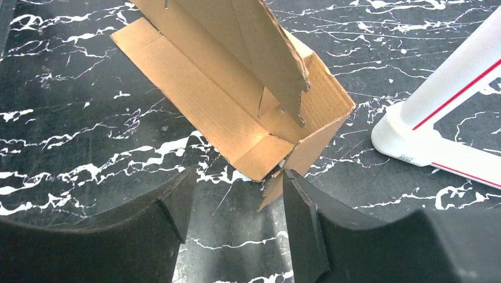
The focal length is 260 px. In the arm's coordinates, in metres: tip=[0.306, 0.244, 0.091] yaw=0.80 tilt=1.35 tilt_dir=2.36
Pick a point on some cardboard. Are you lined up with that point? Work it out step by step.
Cardboard: pixel (253, 111)
Going straight down, the gripper lands at: (238, 205)
Gap right in the image: about 0.013 m
Gap up in the image: about 0.084 m
Image right, in the arm's axes = (cos(yaw), sin(yaw)) = (cos(0.80), sin(0.80)) = (0.697, 0.717)
Image up, in the arm's axes = (-sin(yaw), cos(yaw)) = (-0.717, 0.697)
Move = gap right * image right + gap up * image up = 0.013 * (0.697, 0.717) + 0.084 * (-0.717, 0.697) = (-0.051, 0.068) m
Target = tip + move = (0.306, 0.244) + (-0.051, 0.068) = (0.255, 0.312) m
Length of the move = sqrt((-0.051)^2 + 0.068^2) = 0.085 m
Lined up (within 0.02 m)? 0.085 >= 0.02, so no
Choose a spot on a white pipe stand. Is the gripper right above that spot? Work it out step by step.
White pipe stand: pixel (406, 138)
Going straight down, the gripper lands at: (238, 205)
Gap right in the image: about 0.129 m
Gap up in the image: about 0.038 m
Image right, in the arm's axes = (cos(yaw), sin(yaw)) = (cos(0.80), sin(0.80)) = (0.697, 0.717)
Image up, in the arm's axes = (-sin(yaw), cos(yaw)) = (-0.717, 0.697)
Move = gap right * image right + gap up * image up = 0.129 * (0.697, 0.717) + 0.038 * (-0.717, 0.697) = (0.063, 0.119) m
Target = tip + move = (0.306, 0.244) + (0.063, 0.119) = (0.369, 0.363) m
Length of the move = sqrt(0.063^2 + 0.119^2) = 0.135 m
Lined up (within 0.02 m)? 0.135 >= 0.02, so no
